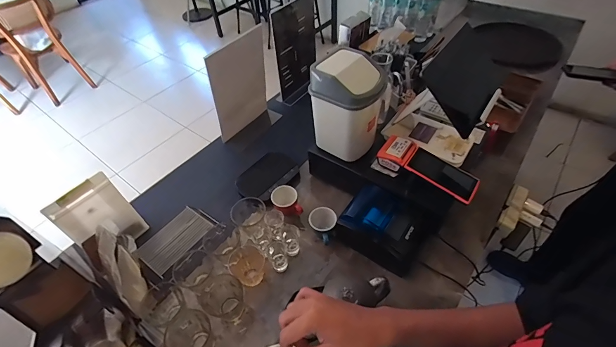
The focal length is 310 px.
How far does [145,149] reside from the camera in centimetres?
244.7

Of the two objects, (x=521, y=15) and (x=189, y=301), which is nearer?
(x=189, y=301)

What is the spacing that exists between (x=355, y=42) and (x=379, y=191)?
0.686 meters

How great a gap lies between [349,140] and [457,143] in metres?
0.261

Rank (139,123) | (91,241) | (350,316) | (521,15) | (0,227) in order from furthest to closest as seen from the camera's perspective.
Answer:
(139,123)
(521,15)
(91,241)
(0,227)
(350,316)

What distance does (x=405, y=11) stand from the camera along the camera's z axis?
1253mm

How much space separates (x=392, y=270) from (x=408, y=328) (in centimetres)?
29.4

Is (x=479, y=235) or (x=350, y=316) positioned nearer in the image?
(x=350, y=316)

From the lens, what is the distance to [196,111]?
2622mm

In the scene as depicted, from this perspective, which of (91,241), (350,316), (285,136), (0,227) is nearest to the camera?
(350,316)

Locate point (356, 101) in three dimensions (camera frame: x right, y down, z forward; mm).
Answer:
(95, -141, 610)

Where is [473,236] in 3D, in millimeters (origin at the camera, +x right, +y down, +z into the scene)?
(385, 147, 726)

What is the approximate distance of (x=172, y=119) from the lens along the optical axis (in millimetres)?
2549

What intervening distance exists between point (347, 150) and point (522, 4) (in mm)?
1453

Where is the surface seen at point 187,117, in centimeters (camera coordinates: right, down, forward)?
(-98.8, -46.2, 256.8)

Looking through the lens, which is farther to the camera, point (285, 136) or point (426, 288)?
point (285, 136)

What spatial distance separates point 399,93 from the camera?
33.20 inches

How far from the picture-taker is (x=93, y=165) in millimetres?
2423

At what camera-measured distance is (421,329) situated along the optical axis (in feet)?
1.270

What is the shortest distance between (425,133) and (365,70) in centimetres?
23.0

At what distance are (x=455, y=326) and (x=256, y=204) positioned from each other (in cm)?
48.9

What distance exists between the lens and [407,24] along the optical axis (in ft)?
4.167

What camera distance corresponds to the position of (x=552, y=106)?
2.058 metres
